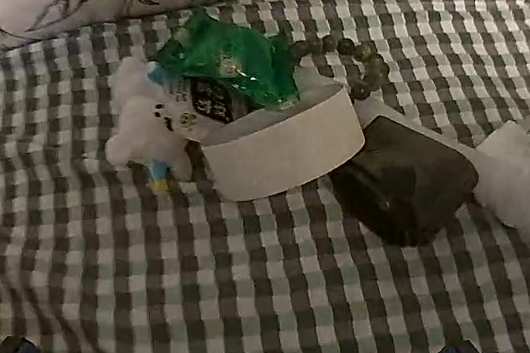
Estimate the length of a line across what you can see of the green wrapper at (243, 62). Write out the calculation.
True size ≈ 8.0 cm
Opposite edges: (163, 46), (294, 73)
Size in pixels = sqrt((294 - 163)^2 + (73 - 46)^2) = 134 px
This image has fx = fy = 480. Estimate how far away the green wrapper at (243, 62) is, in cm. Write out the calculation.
Depth = focal length * true size / size in pixels = 480 * 8.0 / 134 = 28.7 cm
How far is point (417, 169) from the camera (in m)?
0.214
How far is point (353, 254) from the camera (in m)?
0.247
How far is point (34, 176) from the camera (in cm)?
28.5
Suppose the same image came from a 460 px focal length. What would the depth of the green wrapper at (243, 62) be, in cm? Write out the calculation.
Depth = focal length * true size / size in pixels = 460 * 8.0 / 134 = 27.5 cm
